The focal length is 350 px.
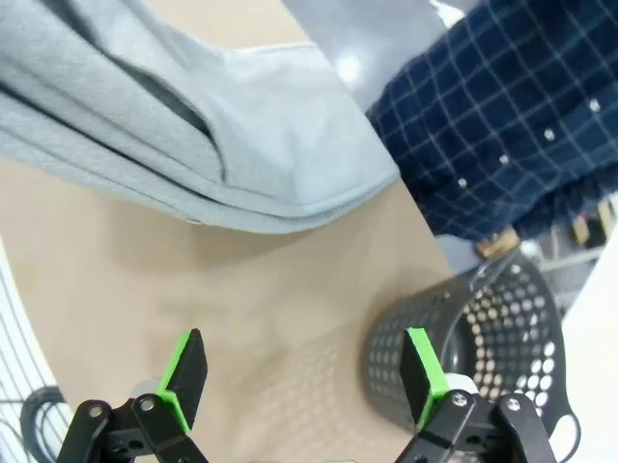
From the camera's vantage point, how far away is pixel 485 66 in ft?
1.276

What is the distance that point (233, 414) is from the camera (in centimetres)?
39.7

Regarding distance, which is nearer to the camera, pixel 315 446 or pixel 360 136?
pixel 315 446

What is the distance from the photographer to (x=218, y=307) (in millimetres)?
422

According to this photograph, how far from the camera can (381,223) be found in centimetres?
53.2

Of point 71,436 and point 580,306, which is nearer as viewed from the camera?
point 71,436

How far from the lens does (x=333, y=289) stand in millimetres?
480

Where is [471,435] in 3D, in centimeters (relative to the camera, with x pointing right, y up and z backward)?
(4.9, -5.8, -8.6)

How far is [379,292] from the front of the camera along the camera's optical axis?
50.5 cm

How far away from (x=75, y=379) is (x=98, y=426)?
359 mm

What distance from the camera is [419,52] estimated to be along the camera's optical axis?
2000mm

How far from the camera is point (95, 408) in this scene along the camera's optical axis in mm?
85

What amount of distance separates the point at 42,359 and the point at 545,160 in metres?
0.819

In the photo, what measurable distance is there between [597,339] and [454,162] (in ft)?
2.507

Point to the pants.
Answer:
(194,126)

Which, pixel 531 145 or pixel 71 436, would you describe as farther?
pixel 531 145

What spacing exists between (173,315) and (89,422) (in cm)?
33.9

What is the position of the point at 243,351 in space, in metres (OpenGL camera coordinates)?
(-0.081, -0.137, -0.420)
